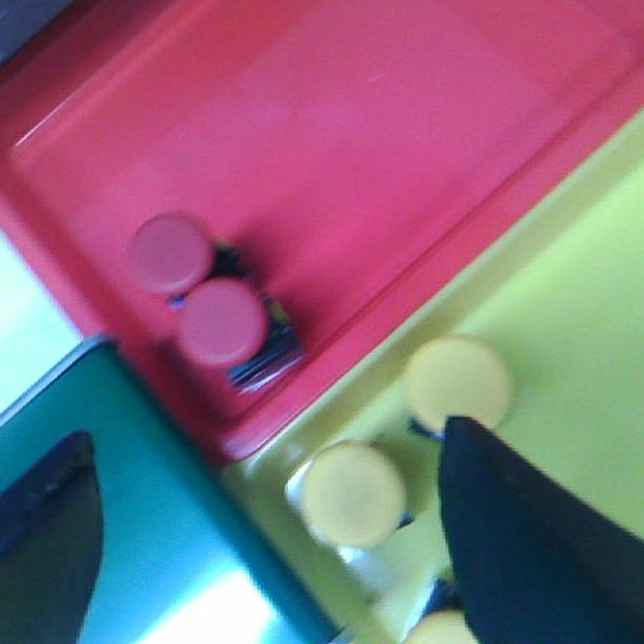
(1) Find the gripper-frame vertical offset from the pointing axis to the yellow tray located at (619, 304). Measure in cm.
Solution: It's 4.9 centimetres down.
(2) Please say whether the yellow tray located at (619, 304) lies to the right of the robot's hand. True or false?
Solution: True
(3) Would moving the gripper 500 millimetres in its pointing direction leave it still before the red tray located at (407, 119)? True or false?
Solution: False
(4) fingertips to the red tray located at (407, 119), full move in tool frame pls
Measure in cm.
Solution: Move 7.1 centimetres right, 2.4 centimetres up and 27.5 centimetres forward.
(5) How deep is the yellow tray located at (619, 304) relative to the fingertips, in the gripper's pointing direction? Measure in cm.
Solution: 20.1 centimetres from the fingertips.
